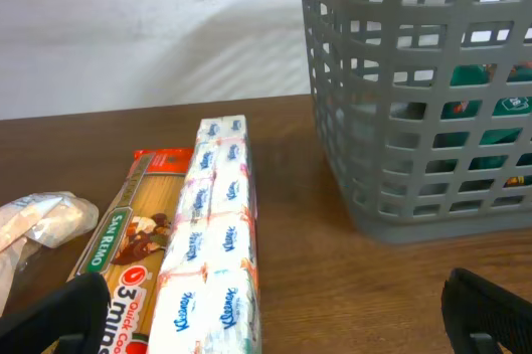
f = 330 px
How far left or right should I steer the arm to line up with the pale pouch at (13, 233)?
Options: 8.7 inches to the left | 8.7 inches to the right
8.7 inches to the left
Please report the distance between the fingertips and the tissue packs at (214, 242).
Options: 3.1 inches | 1.8 inches | 8.8 inches | 5.2 inches
5.2 inches
Please report the left/right offset of the pasta packet at (128, 254) from the gripper.
Options: 5.0 inches to the left | 5.0 inches to the right
5.0 inches to the left
how far ahead along the gripper direction is the pale pouch at (13, 233)
Options: 3.2 inches | 5.6 inches | 1.9 inches | 1.1 inches
5.6 inches
